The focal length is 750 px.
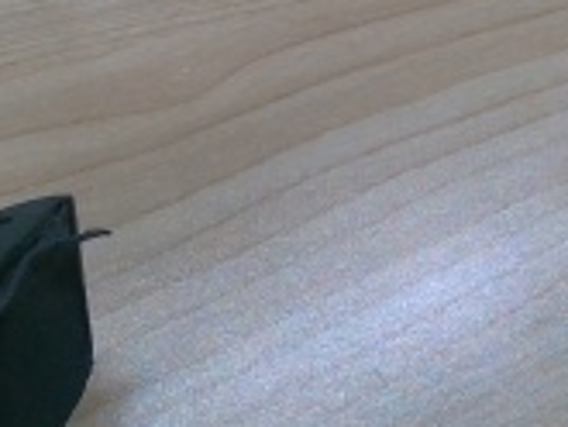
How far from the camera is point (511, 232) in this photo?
141 millimetres

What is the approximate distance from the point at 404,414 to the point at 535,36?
100mm

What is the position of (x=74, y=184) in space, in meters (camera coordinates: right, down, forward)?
(-0.037, -0.005, 0.136)

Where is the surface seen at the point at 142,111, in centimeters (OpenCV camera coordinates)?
(-2.7, -1.9, 14.6)

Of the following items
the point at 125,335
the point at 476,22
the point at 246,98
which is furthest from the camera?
the point at 476,22

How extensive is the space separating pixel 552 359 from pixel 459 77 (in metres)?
0.066

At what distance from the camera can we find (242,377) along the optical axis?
119mm

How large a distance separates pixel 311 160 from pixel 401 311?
0.115 ft

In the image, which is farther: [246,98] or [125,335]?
[246,98]

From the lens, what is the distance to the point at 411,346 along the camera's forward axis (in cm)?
12.6

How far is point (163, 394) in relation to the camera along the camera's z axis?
116 millimetres

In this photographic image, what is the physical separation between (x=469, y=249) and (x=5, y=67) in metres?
0.095

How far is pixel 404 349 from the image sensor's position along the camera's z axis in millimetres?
125

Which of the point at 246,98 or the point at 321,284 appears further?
the point at 246,98

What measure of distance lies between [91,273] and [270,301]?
30 millimetres

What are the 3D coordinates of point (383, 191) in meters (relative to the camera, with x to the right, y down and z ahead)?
(0.019, -0.004, 0.143)

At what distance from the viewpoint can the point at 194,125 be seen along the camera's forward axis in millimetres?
146

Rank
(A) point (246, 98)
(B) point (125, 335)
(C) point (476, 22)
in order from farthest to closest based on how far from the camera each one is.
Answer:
(C) point (476, 22)
(A) point (246, 98)
(B) point (125, 335)

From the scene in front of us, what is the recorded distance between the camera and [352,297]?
0.129m

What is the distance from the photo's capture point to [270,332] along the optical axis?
12.4 cm

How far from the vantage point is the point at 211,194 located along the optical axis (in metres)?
0.138

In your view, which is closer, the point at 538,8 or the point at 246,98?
the point at 246,98

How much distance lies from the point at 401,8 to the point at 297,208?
0.202ft
